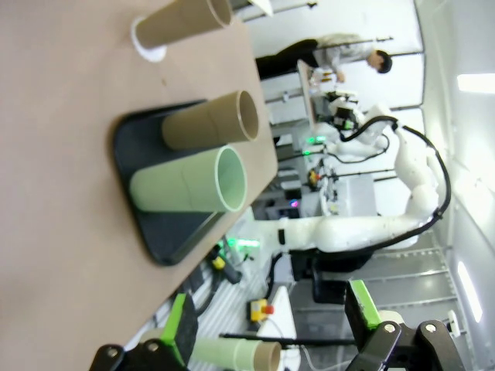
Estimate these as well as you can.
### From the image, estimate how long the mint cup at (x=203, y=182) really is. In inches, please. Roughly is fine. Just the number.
7

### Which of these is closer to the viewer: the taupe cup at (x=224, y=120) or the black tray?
taupe cup

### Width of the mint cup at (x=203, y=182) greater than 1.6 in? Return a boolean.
True

